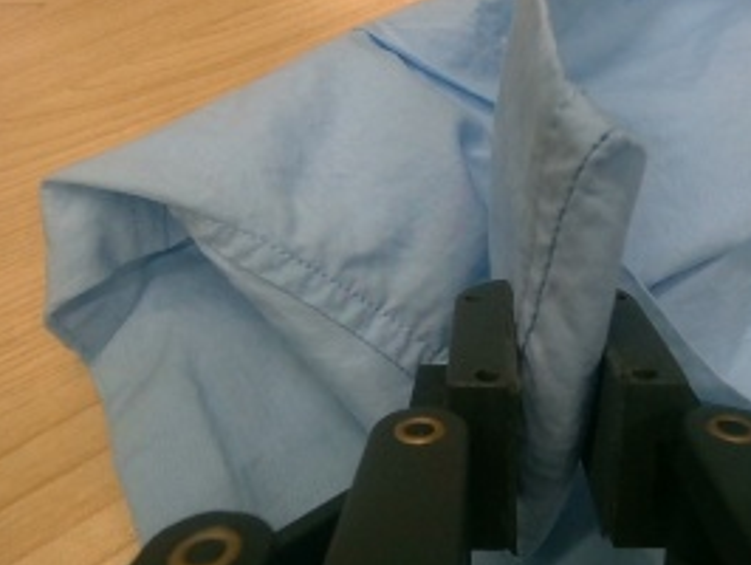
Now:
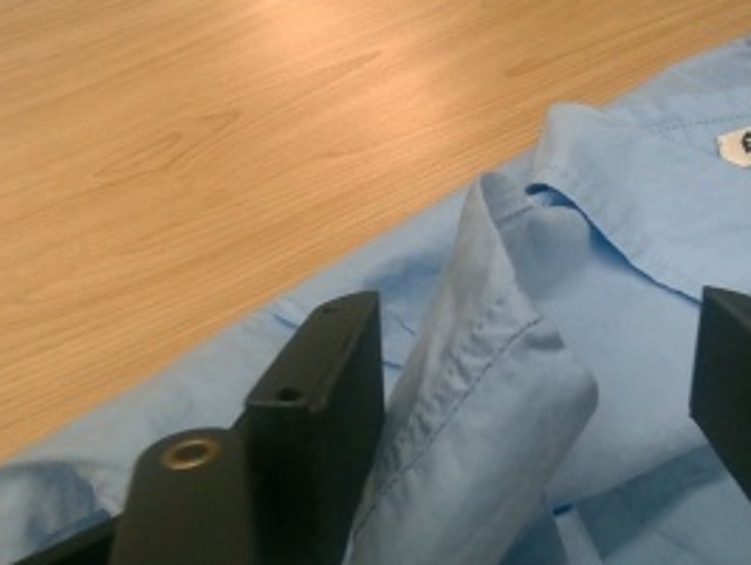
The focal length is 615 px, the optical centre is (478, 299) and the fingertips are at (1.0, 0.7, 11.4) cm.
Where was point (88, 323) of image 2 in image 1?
[153, 107]
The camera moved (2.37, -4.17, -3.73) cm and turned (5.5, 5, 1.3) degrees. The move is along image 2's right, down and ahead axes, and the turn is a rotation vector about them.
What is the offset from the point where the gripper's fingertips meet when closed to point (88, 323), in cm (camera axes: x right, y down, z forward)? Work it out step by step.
In image 1: (153, 107)
Lens distortion: small
Without the rotation = (153, 107) rotated by (-5.5, -5, -1.3) degrees = (86, 170)
Disparity in y = 170 - 323 = -153 px
Pixels from centre = 170 - 299 = -129 px
Depth = (focal length · move down - pixels from centre · move ahead) / disparity = (615 · (-4.17) - (-129) · (-3.73)) / (-153) = (-2564.55 - 481.17) / (-153) = -3045.72 / (-153) = 19.9 cm
Right of the camera = (x - centre x) · depth / focal length = (88 - 478) · 19.9 / 615 = -12.6 cm
Down from the camera = (y - centre y) · depth / focal length = (323 - 299) · 19.9 / 615 = 0.8 cm
From the fingertips = (right, down, depth) - fingertips = (-12.6, 0.8, 19.9) - (1.0, 0.7, 11.4) = (-13.6, 0.1, 8.5) cm
Would closing now pinch that exact spot? no
